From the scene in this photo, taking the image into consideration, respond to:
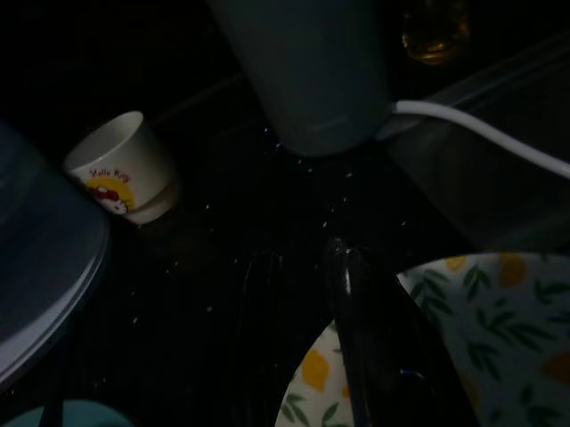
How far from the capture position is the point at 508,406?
13.0 centimetres

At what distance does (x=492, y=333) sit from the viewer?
143 mm

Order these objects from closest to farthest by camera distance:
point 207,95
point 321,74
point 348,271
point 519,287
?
point 348,271 → point 519,287 → point 321,74 → point 207,95

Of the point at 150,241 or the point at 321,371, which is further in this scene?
the point at 150,241

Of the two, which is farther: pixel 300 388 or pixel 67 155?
pixel 67 155

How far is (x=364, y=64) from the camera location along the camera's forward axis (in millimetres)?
270

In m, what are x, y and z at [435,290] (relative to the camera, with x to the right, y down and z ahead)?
(0.064, 0.034, 0.156)

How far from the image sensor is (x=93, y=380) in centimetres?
23.7

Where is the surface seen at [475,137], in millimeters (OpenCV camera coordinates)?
(141, -57, 272)

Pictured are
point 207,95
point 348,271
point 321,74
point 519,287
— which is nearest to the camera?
point 348,271

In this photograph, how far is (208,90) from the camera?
0.381 m

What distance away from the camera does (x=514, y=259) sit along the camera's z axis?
0.483 ft

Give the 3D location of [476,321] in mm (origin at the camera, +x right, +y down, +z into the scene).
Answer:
(76, 44, 147)

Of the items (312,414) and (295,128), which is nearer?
(312,414)

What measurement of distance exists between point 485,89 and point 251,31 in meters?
0.204

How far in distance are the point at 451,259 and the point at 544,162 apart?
0.124 metres

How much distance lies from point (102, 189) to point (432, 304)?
28.4 centimetres

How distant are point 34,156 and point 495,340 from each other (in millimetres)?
348

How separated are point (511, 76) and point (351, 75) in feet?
0.487

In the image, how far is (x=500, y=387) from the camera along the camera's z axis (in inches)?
5.27

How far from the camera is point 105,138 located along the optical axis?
0.339 m

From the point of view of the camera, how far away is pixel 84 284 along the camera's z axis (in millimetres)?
303
